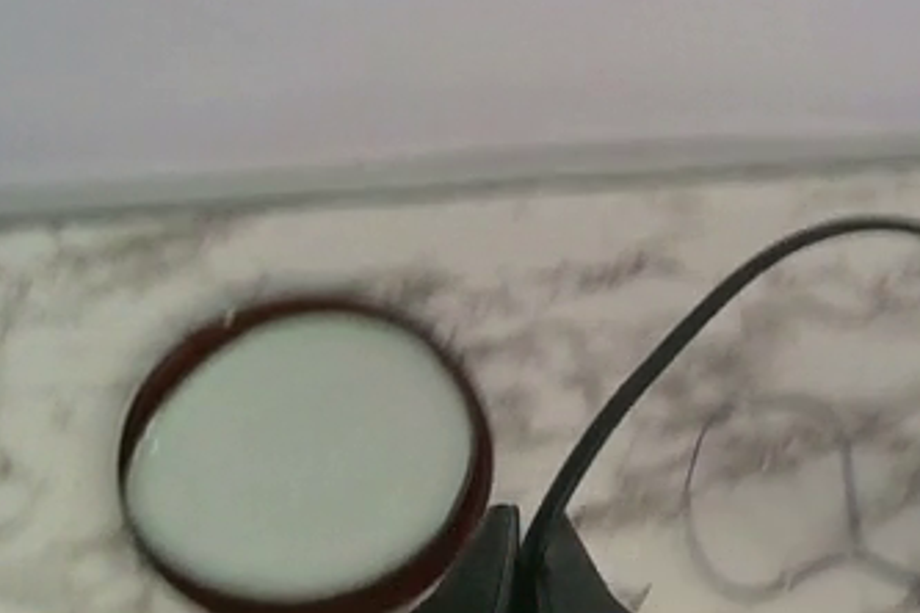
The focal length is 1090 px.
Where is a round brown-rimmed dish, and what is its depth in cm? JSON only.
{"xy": [183, 368], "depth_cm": 60.8}
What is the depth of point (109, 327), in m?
0.646
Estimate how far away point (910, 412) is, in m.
0.693
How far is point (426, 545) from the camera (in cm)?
58.8
